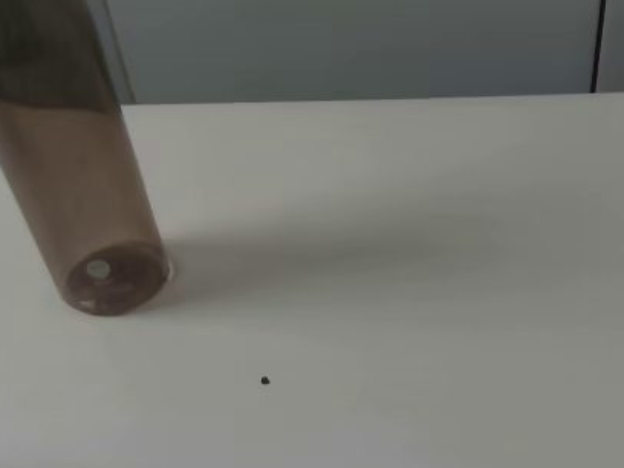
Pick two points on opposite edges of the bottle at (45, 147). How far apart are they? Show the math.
Actual span ≈ 5.8 cm
Opposite edges: (0, 163), (122, 122)
Span in the image = √((122 - 0)² + (163 - 122)²) = 129 px
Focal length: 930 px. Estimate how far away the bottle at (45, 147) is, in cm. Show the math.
Depth = focal length × actual span / span in the image = 930 × 5.8 / 129 = 41.8 cm
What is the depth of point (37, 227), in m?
0.465
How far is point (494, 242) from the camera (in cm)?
55.4
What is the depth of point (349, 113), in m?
0.663
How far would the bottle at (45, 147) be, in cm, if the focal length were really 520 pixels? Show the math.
Depth = focal length × actual span / span in the image = 520 × 5.8 / 129 = 23.4 cm
